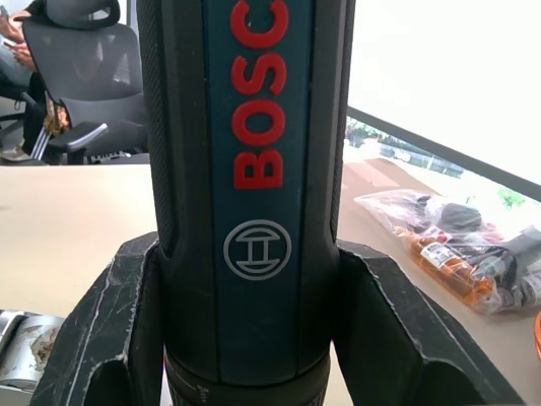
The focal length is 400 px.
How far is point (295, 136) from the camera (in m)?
0.062
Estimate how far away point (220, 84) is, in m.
0.060
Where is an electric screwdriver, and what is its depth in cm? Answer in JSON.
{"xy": [247, 39], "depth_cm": 5.8}
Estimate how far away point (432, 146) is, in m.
0.875
